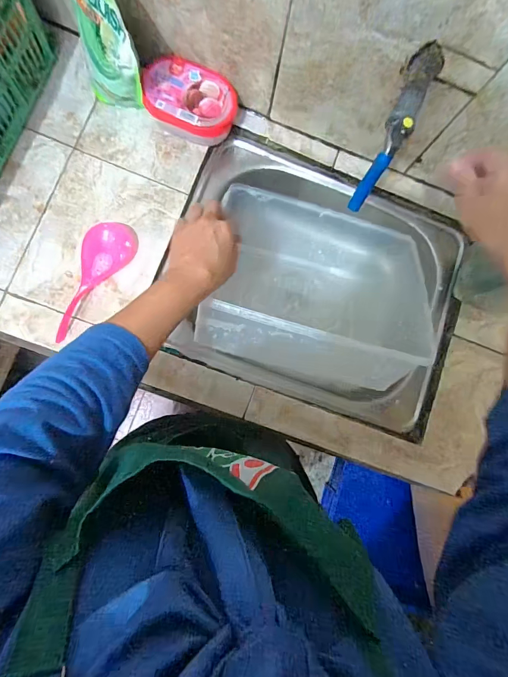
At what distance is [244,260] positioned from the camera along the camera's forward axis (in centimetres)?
68.4

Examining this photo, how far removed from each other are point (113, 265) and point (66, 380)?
287mm

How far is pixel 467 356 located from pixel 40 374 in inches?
23.41

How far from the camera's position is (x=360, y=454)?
555mm

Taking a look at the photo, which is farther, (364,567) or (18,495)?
(364,567)

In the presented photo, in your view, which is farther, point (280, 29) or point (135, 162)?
point (135, 162)

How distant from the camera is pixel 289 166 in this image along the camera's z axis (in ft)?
1.978

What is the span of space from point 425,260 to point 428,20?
339mm

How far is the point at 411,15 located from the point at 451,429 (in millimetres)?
544

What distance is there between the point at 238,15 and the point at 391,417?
1.999 ft

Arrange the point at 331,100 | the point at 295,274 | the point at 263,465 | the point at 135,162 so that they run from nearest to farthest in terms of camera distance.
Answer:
the point at 263,465 → the point at 331,100 → the point at 135,162 → the point at 295,274

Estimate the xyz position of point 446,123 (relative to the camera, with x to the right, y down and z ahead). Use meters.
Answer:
(0.268, -0.300, 0.481)

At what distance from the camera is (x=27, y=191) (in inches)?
21.10

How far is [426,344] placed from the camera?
601 mm

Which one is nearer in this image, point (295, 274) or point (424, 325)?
point (424, 325)

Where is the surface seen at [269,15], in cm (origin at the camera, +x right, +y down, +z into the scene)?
(1.9, -39.6, 42.3)

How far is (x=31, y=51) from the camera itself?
50.9 cm

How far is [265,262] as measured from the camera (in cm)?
70.0

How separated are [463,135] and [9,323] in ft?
2.325

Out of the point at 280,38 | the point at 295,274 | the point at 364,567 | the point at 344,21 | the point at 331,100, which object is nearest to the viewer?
the point at 364,567

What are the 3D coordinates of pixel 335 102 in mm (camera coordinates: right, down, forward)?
(119, -347, 507)

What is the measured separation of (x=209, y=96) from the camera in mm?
529

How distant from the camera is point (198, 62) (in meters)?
0.520
